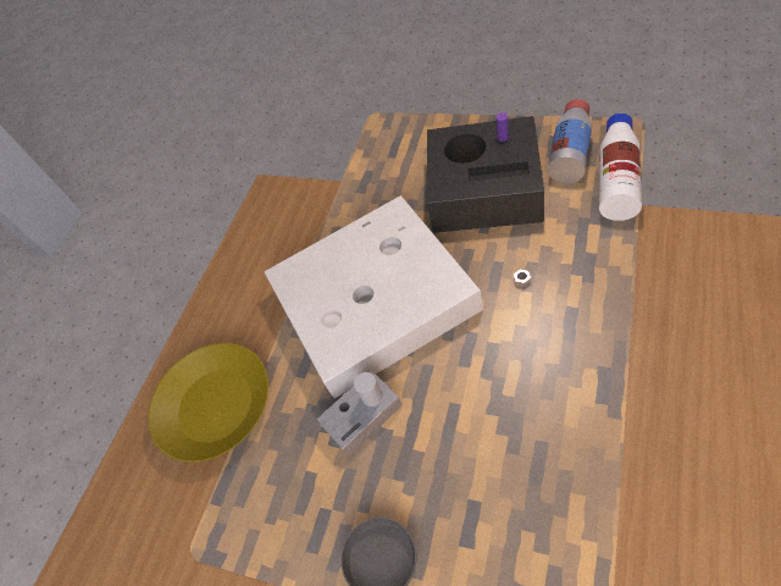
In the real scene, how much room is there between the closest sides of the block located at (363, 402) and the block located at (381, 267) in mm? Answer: 5 millimeters
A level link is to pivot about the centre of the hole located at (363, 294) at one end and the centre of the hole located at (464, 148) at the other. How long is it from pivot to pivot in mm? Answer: 221 millimeters
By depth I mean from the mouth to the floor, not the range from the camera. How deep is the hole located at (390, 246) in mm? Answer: 12 millimeters
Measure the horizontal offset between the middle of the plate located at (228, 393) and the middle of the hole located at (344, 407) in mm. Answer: 152 millimeters
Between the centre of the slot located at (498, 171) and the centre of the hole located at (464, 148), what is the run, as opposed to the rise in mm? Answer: 57 millimeters
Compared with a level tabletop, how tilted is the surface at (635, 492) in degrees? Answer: 0°
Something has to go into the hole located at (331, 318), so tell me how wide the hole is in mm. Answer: 22 millimeters
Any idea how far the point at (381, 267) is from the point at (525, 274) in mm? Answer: 157 millimeters
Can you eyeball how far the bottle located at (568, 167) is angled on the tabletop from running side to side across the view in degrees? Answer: 73°
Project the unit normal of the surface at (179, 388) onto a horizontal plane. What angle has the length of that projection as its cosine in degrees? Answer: 60°
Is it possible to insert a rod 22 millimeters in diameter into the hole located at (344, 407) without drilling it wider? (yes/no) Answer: no
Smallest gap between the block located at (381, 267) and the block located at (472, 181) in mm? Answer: 12 millimeters
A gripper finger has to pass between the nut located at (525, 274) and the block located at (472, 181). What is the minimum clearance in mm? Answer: 70 millimeters
